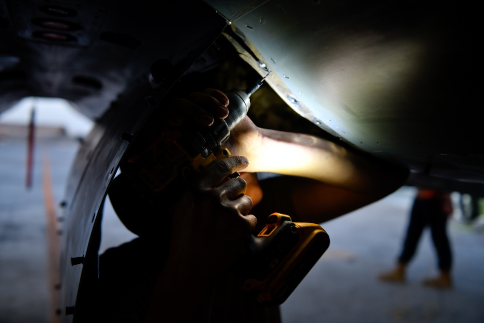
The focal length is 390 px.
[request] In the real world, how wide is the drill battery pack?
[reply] 2.9 inches
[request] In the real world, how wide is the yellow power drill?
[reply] 7.3 inches
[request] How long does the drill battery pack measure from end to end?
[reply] 4.2 inches
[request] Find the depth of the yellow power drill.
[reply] 17.8 inches
